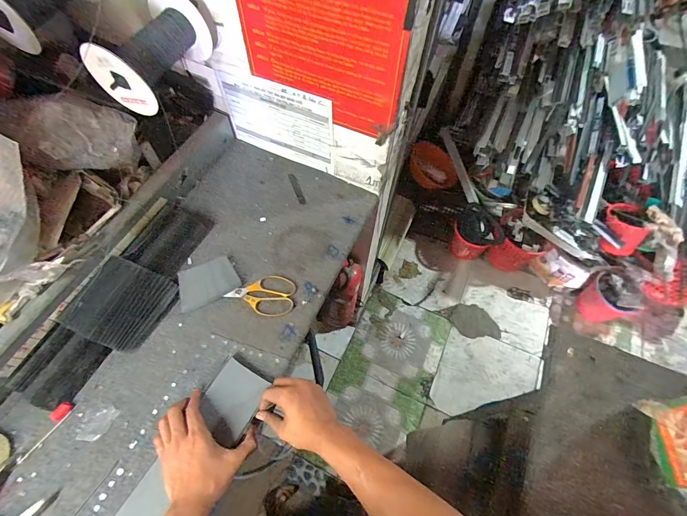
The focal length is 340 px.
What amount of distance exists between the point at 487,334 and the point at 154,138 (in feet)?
4.848

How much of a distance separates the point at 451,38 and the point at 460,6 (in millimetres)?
109

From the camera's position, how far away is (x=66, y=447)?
1.854 ft

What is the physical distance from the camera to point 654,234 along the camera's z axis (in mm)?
1385

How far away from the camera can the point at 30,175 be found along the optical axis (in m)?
0.510

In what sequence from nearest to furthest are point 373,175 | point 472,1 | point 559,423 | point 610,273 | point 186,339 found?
point 559,423
point 186,339
point 373,175
point 472,1
point 610,273

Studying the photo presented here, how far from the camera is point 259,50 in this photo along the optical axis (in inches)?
25.12

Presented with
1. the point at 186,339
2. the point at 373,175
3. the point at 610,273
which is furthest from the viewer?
the point at 610,273

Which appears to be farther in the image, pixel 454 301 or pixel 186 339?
pixel 454 301

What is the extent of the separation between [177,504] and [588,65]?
4.790ft

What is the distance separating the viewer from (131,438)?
575 mm

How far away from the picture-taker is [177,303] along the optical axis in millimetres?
673

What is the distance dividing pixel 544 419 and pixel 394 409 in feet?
3.282

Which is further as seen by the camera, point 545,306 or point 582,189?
point 545,306

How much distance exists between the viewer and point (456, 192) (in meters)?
1.721

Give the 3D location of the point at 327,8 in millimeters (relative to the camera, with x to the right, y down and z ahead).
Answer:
(-25, -382, 514)

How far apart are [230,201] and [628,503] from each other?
82.9 centimetres

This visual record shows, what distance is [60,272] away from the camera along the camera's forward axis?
0.597 m

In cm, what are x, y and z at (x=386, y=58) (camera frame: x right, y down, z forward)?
(6.9, -32.1, 54.5)

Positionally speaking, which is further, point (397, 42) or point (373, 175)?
point (373, 175)

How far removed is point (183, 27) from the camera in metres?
0.603

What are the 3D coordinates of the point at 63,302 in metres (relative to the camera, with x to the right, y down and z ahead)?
(-0.514, 0.082, 0.619)

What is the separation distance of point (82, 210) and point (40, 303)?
0.188 metres
